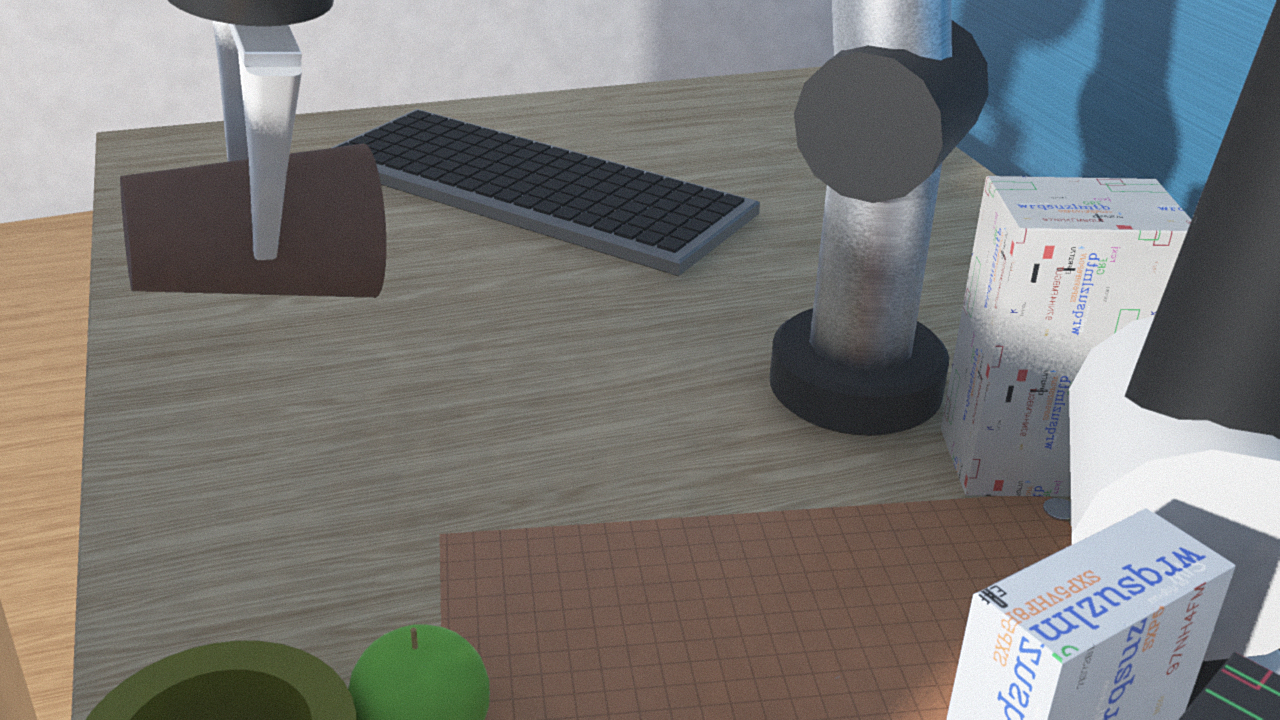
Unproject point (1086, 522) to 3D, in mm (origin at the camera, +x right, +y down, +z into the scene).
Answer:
(173, 63, 502)

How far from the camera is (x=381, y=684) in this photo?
1.773 feet

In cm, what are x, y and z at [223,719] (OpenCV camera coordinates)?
(-18.1, 15.6, 56.3)

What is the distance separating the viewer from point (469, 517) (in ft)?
2.350

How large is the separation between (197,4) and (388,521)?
30.6 centimetres

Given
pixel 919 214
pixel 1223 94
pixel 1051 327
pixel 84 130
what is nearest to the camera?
pixel 1051 327

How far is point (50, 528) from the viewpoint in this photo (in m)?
2.050

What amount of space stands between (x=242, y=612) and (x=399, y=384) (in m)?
0.217

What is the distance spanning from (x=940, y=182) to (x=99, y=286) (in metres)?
0.685

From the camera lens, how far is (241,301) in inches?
36.02

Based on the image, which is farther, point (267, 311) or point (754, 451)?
point (267, 311)

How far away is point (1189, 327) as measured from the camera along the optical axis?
1.592ft

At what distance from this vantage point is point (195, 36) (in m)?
2.931

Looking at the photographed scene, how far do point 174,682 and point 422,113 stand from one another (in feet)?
2.417

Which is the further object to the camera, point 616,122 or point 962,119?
point 616,122

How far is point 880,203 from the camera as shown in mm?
734

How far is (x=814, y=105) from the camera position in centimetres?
71.0
